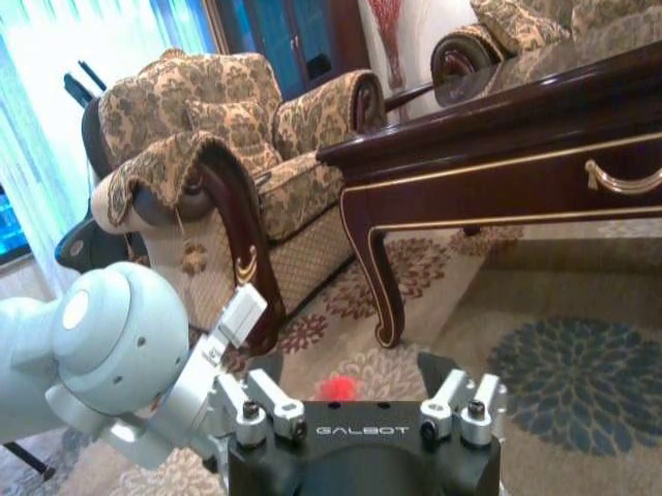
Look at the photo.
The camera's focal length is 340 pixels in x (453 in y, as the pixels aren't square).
Locate a dark table with one point. -> (497, 155)
Is the spot at pixel (592, 119) nearer the camera than the spot at pixel (318, 118), or is it the reverse? -> The spot at pixel (592, 119).
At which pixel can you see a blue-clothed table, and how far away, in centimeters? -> No blue-clothed table in this image.
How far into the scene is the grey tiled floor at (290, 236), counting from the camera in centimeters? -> Grey tiled floor not found.
